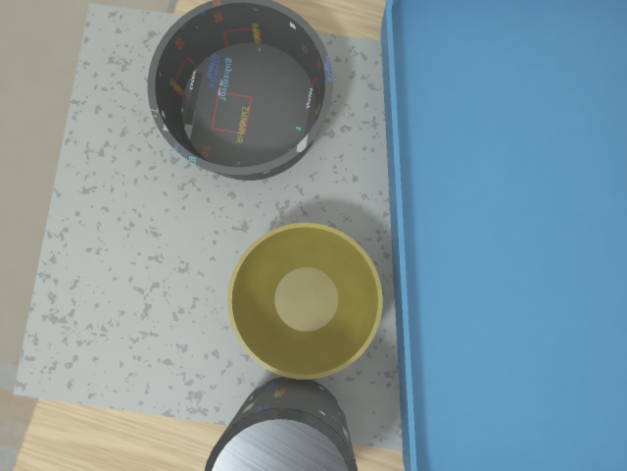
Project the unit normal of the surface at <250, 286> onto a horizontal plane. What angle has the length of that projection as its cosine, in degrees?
29

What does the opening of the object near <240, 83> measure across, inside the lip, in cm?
10.6

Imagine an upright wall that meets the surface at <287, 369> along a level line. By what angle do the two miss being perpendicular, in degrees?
80

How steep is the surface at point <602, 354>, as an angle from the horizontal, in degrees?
0

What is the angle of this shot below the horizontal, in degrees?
84

